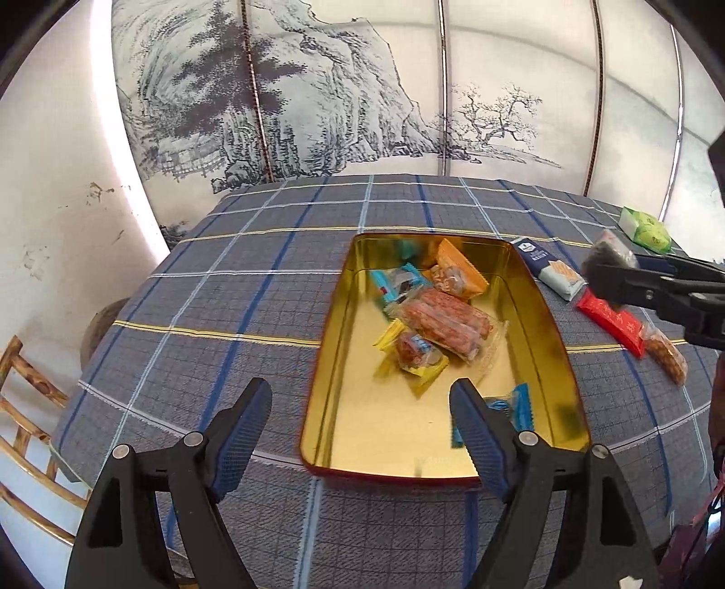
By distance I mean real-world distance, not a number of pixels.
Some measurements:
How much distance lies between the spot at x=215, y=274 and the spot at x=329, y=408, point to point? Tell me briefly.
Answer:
Around 264 mm.
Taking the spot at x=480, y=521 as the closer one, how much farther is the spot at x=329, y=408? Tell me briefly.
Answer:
Approximately 69 mm.
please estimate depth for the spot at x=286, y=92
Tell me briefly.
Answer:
The depth is 541 mm.
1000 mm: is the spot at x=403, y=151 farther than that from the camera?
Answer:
no
